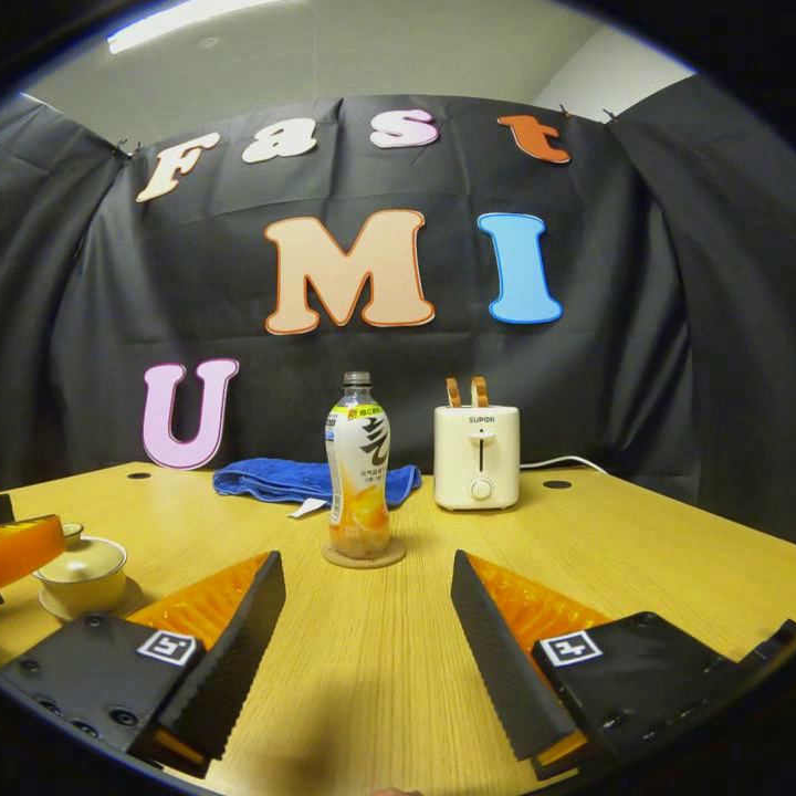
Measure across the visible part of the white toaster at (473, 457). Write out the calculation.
Actual size ≈ 12.4 cm
Edges: (435, 457), (519, 457)
Size in the image = 519 - 435 = 84 px
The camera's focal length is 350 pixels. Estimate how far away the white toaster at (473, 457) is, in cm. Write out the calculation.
Distance = focal length · actual size / size in the image = 350 · 12.4 / 84 = 51.7 cm
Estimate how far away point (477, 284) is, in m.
0.710
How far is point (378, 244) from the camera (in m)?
0.738
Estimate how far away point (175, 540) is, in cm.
38.8
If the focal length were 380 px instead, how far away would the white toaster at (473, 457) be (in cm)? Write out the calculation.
Distance = focal length · actual size / size in the image = 380 · 12.4 / 84 = 56.1 cm
